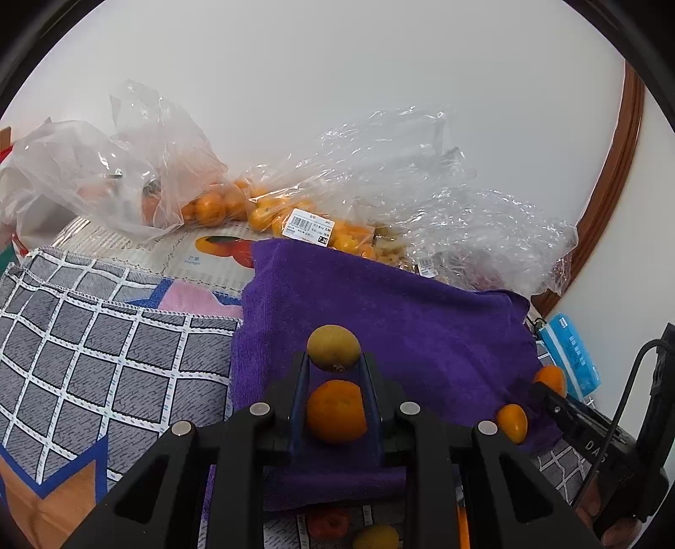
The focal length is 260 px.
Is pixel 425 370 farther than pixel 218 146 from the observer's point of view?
No

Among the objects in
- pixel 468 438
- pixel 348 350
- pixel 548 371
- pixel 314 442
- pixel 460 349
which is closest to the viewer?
pixel 468 438

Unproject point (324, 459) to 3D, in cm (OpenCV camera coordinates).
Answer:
(-0.5, 9.9, 13.2)

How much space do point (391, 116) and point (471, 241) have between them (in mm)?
185

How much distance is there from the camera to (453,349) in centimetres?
25.5

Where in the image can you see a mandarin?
(336, 411)

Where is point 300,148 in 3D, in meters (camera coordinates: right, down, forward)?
(-0.040, -0.175, 0.279)

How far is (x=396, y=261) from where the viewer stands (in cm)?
31.0

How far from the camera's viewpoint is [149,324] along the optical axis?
158mm

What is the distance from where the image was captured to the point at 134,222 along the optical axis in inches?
7.83

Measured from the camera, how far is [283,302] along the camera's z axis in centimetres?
18.7

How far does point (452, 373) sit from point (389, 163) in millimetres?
254

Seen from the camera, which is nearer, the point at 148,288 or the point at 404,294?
the point at 148,288

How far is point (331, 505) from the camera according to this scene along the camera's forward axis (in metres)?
0.103

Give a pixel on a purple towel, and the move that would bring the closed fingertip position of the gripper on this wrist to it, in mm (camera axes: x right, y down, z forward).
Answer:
(405, 320), offset (77, -6, 135)

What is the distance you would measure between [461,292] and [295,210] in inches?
8.94

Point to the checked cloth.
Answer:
(105,360)

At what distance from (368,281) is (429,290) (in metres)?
0.079

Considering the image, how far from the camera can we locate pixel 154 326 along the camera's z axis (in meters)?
0.159

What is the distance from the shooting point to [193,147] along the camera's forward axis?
0.613 ft

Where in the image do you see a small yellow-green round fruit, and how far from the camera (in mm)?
[332, 348], 111 mm
